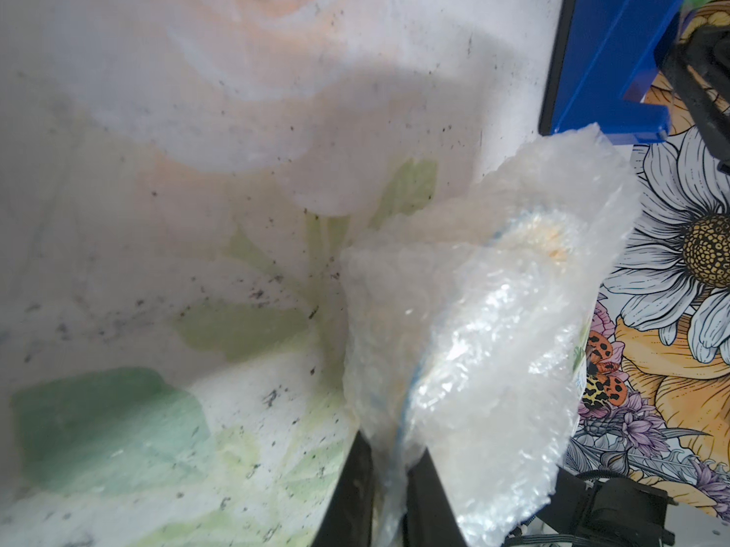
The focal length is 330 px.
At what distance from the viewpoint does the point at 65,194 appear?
67mm

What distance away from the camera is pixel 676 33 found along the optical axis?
0.579 feet

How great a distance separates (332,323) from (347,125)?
65 millimetres

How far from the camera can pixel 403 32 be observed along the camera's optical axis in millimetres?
109

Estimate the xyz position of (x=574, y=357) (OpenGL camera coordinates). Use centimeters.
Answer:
(8.8, -3.3, -13.2)

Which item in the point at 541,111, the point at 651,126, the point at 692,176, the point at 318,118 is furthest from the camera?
the point at 692,176

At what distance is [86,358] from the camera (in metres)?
0.078

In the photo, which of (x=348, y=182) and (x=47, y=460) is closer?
(x=47, y=460)

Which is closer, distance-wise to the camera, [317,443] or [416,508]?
[416,508]

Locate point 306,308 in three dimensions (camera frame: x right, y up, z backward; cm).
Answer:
(-2.0, -1.1, -11.5)

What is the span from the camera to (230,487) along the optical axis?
11.5 cm

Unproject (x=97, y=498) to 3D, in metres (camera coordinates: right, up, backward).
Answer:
(-0.065, -0.051, -0.089)

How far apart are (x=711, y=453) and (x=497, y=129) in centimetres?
72.0

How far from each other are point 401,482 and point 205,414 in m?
0.060

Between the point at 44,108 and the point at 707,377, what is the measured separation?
778 mm

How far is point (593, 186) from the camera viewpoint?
0.119 m

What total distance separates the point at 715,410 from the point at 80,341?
0.790 m

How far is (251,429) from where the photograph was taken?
115mm

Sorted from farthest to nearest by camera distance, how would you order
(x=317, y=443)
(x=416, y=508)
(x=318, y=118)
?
1. (x=317, y=443)
2. (x=318, y=118)
3. (x=416, y=508)

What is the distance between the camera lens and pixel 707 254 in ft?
1.518

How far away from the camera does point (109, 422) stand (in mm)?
85

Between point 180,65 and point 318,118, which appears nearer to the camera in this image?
point 180,65

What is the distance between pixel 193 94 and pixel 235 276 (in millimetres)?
43
